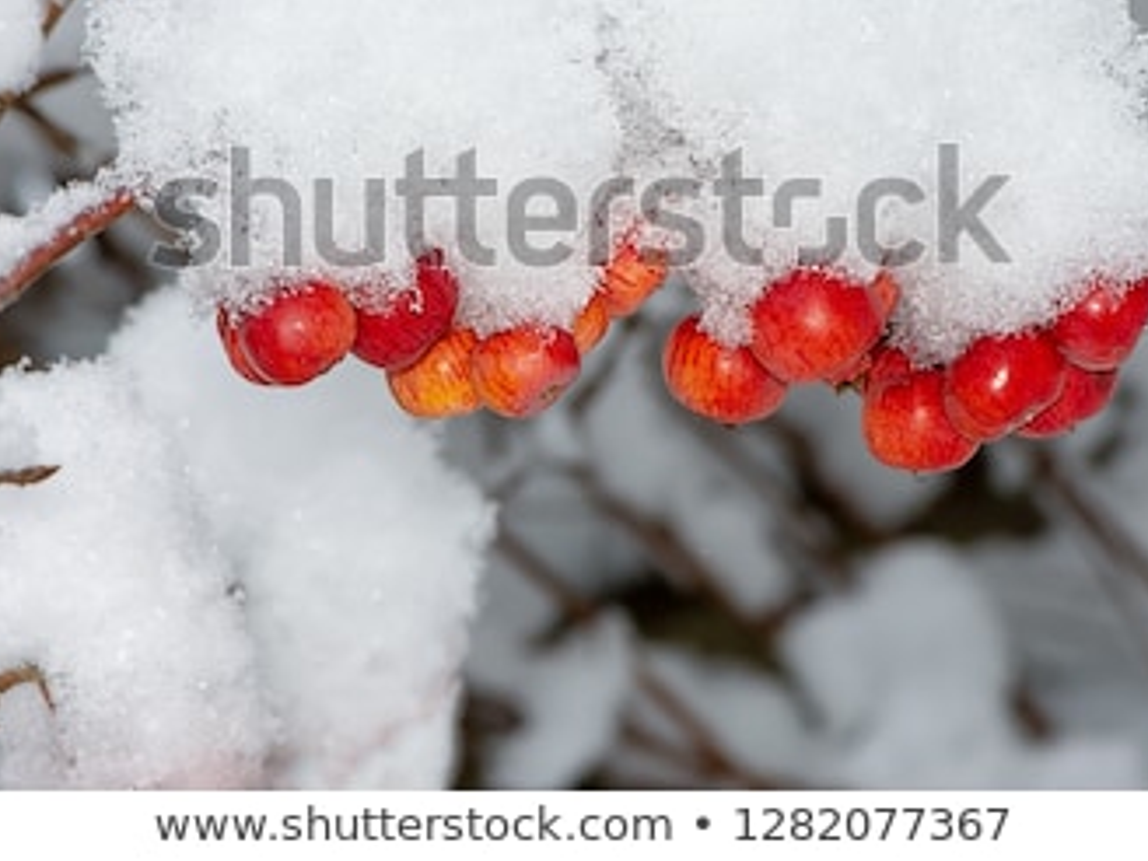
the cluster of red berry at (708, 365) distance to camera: 27 cm
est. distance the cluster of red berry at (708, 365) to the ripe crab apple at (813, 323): 2 cm
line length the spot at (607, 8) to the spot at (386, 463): 11 cm
